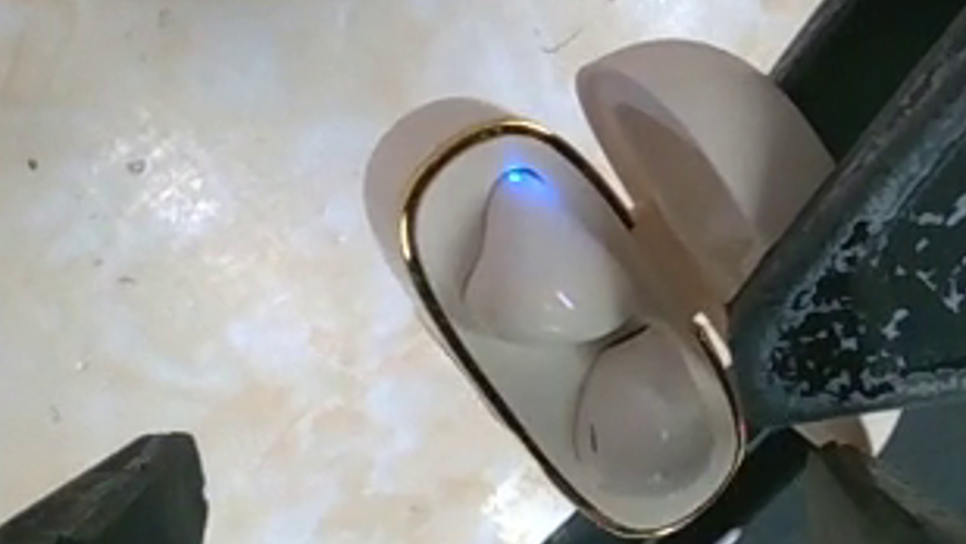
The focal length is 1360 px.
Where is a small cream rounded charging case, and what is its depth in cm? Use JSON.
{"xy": [567, 267], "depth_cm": 13.0}
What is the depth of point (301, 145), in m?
0.267
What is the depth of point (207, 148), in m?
0.261
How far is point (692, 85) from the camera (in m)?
0.123
